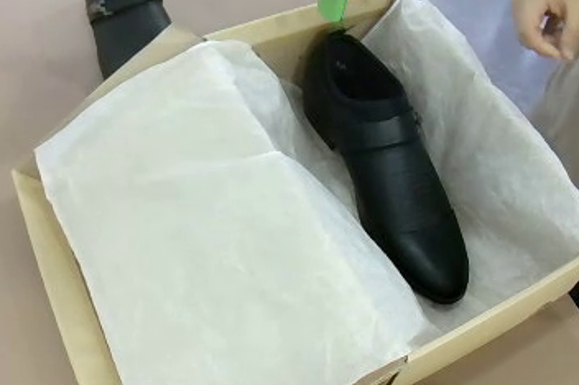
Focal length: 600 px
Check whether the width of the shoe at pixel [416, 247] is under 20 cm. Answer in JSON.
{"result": true}

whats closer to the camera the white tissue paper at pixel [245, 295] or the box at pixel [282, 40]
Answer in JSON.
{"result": "white tissue paper"}

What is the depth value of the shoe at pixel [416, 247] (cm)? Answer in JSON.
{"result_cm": 44.5}

